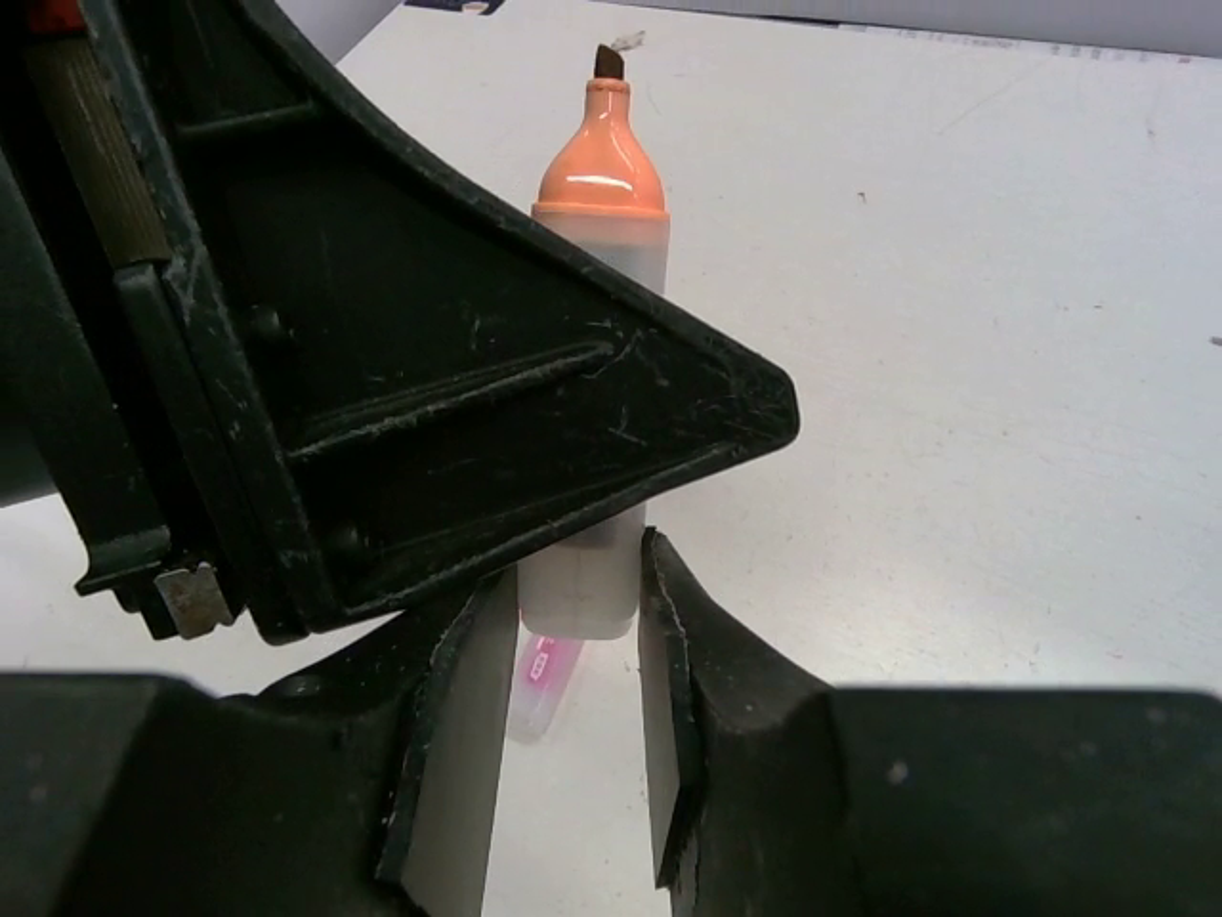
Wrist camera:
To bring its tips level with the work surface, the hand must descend 205 millimeters.
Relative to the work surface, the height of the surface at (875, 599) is 0 millimeters.
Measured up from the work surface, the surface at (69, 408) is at 281 millimeters.
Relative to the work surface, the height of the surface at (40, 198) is 295 millimeters.
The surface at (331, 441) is 267 millimeters above the work surface.
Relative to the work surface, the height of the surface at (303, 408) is 266 millimeters.
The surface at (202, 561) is 264 millimeters above the work surface.
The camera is 338 millimeters above the work surface.
